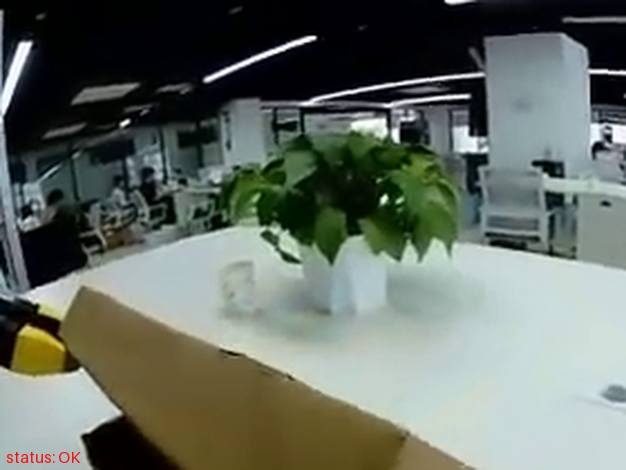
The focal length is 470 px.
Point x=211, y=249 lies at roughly 1.54 meters from the camera.
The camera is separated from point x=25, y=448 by 0.45 meters.
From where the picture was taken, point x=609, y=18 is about 4.20 meters away.
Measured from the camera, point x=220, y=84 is 6.72 meters away.
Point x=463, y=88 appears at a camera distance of 5.77 meters.
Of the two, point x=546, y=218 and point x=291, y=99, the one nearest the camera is point x=546, y=218.
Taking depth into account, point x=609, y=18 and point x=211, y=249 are 5.13 meters apart.
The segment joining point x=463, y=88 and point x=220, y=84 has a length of 3.40 meters.
